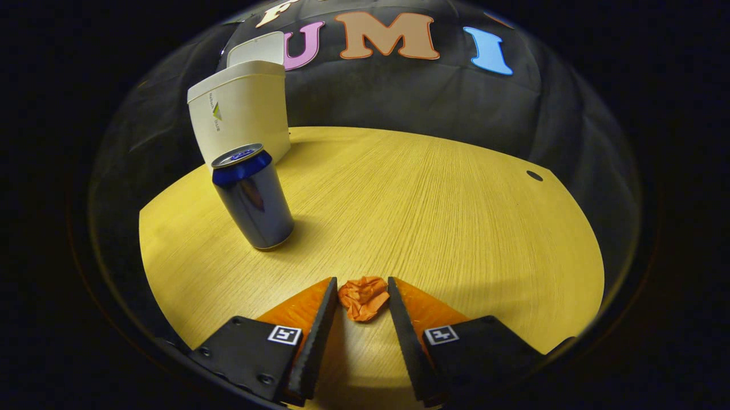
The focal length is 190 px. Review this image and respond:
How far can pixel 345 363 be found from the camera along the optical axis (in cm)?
9.5

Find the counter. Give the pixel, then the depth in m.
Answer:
(433, 193), 0.247 m

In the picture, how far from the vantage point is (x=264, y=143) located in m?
0.293

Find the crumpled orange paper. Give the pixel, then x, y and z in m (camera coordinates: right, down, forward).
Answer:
[363, 297], at (0.003, 0.059, 0.123)

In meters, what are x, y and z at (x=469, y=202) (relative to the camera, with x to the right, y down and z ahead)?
(0.154, -0.034, 0.231)

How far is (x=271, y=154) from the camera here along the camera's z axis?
326mm

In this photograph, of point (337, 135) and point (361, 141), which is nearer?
point (361, 141)

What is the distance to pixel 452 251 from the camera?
0.169m

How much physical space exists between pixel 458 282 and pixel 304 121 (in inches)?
33.23

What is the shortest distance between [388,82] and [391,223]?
23.44 inches

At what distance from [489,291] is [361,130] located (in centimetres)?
59.5

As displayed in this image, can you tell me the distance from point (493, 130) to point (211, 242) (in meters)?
0.790

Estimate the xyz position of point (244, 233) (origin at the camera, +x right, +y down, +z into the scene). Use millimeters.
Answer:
(-113, 12, 161)

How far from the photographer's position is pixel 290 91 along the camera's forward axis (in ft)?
1.886

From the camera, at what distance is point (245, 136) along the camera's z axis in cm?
25.8

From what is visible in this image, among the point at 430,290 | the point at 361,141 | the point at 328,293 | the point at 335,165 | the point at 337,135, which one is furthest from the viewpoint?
the point at 337,135

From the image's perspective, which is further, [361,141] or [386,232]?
[361,141]

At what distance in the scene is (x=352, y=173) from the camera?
0.973ft

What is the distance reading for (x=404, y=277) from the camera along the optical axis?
0.151 meters
